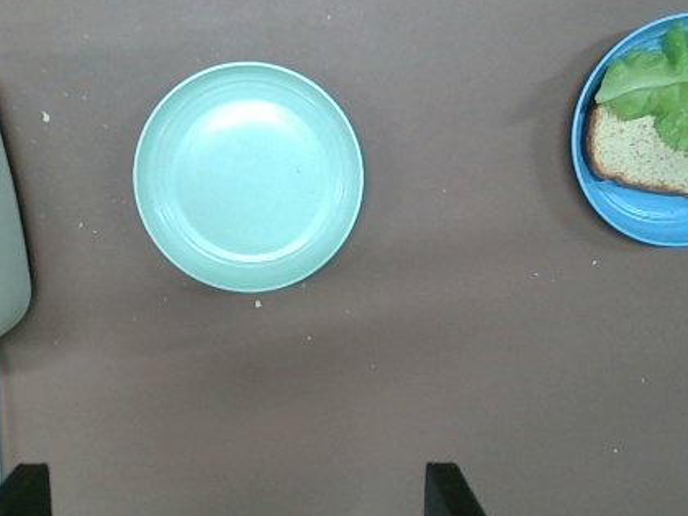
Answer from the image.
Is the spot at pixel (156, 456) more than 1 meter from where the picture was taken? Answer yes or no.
no

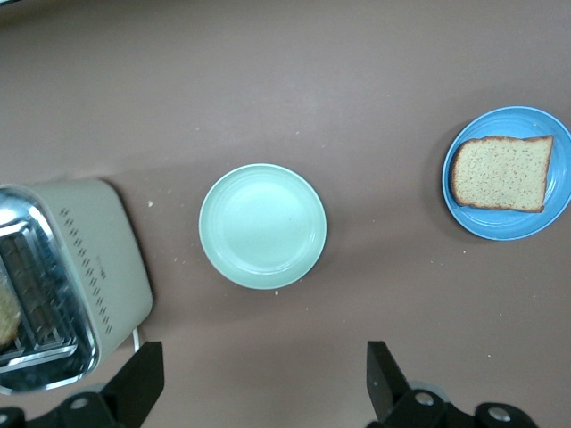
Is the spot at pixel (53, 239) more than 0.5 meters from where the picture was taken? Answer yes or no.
no

